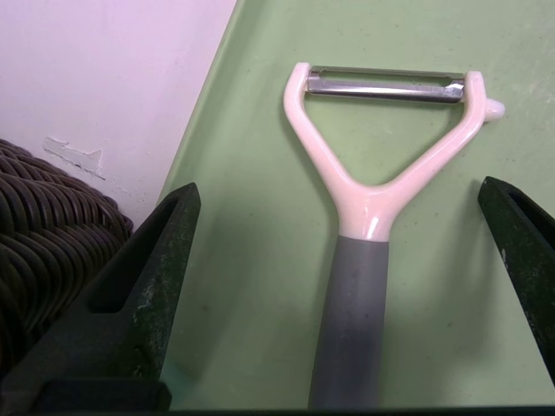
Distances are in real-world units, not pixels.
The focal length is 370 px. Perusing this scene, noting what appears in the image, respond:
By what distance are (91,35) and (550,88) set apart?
6.69 inches

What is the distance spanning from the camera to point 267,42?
140mm

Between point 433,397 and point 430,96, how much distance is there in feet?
0.352

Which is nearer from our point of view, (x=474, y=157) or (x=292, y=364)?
(x=474, y=157)

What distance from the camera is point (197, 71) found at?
0.468ft

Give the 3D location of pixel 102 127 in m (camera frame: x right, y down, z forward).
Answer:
(-0.070, -0.033, 0.156)

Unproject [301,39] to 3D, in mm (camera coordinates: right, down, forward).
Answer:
(9, -63, 138)

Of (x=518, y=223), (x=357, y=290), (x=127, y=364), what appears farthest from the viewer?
(x=357, y=290)

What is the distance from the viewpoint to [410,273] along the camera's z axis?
131 mm

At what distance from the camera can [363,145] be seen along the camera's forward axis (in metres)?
0.134

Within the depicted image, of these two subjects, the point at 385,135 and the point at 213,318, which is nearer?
the point at 385,135

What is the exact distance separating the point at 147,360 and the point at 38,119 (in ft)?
0.423

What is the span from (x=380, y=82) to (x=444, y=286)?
7.6cm

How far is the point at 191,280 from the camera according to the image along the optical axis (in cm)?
15.4

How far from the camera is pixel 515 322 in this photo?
0.399 feet

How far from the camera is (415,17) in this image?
12.7 cm

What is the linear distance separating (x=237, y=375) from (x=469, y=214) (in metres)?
0.109

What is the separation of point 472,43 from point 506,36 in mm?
11

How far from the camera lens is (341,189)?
121 millimetres

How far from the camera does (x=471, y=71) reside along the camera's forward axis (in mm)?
118

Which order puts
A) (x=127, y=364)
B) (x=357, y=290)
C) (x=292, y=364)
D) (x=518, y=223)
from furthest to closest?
(x=292, y=364), (x=357, y=290), (x=518, y=223), (x=127, y=364)

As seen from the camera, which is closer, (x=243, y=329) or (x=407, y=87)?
(x=407, y=87)

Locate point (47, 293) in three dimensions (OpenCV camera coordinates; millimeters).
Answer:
(-64, 24, 109)
